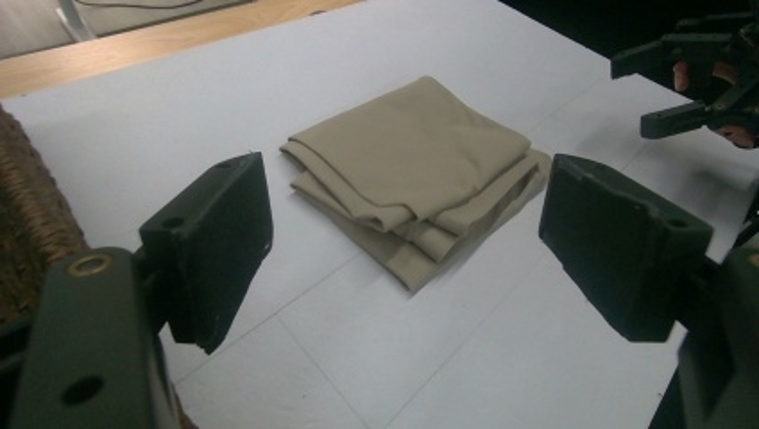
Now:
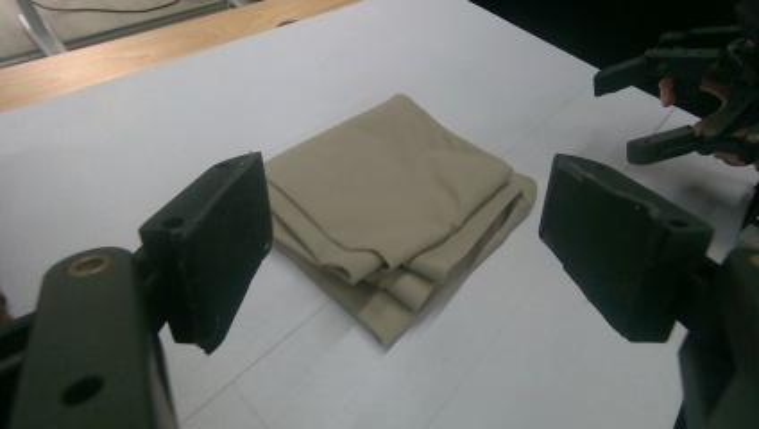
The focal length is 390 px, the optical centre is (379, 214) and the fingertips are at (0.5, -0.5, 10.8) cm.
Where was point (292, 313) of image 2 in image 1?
[328, 260]
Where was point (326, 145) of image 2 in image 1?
[358, 118]
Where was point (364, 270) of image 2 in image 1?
[395, 221]
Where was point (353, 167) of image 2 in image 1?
[383, 137]
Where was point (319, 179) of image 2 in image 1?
[352, 146]
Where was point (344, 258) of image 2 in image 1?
[376, 211]
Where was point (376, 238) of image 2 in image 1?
[404, 196]
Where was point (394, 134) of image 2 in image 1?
[421, 111]
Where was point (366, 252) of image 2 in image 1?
[396, 206]
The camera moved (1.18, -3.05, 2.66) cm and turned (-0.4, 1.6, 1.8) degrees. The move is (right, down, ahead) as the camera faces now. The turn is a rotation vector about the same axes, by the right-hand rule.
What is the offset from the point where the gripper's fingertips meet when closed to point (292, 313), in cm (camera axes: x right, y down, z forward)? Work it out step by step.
Match in image 1: (328, 260)
Lens distortion: small
Corrected for the turn = (328, 260) rotated by (0.4, -1.6, -1.8) degrees = (318, 259)
Parallax in y = 259 - 313 = -54 px
Pixels from centre = 259 - 214 = 45 px
Depth = (focal length * move down - pixels from centre * move ahead) / parallax = (390 * (-3.05) - 45 * 2.66) / (-54) = (-1189.5 - 119.7) / (-54) = -1309.2 / (-54) = 24.2 cm
Right of the camera = (x - centre x) * depth / focal length = (292 - 379) * 24.2 / 390 = -5.4 cm
Down from the camera = (y - centre y) * depth / focal length = (313 - 214) * 24.2 / 390 = 6.1 cm
From the fingertips = (right, down, depth) - fingertips = (-5.4, 6.1, 24.2) - (0.5, -0.5, 10.8) = (-5.9, 6.6, 13.4) cm
Between the fingers? no
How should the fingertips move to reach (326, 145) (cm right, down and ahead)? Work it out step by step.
Match in image 1: (358, 118)
Lens distortion: small
Corrected for the turn = (358, 118) rotated by (0.4, -1.6, -1.8) degrees = (344, 116)
Parallax in y = 116 - 145 = -29 px
Pixels from centre = 116 - 214 = -98 px
Depth = (focal length * move down - pixels from centre * move ahead) / parallax = (390 * (-3.05) - (-98) * 2.66) / (-29) = (-1189.5 - (-260.68)) / (-29) = -928.82 / (-29) = 32.0 cm
Right of the camera = (x - centre x) * depth / focal length = (326 - 379) * 32.0 / 390 = -4.3 cm
Down from the camera = (y - centre y) * depth / focal length = (145 - 214) * 32.0 / 390 = -5.7 cm
From the fingertips = (right, down, depth) - fingertips = (-4.3, -5.7, 32.0) - (0.5, -0.5, 10.8) = (-4.8, -5.2, 21.2) cm
Between the fingers? no
